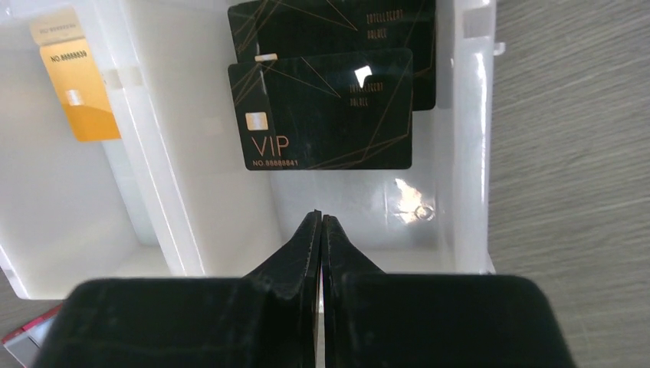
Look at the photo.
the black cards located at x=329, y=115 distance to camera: 146 millimeters
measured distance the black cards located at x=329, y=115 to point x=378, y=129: 22 millimeters
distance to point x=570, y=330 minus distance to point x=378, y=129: 58 millimeters
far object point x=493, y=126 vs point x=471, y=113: Point x=493, y=126
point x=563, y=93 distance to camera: 155 millimeters
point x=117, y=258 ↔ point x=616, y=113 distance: 310 millimeters
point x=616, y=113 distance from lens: 153 millimeters
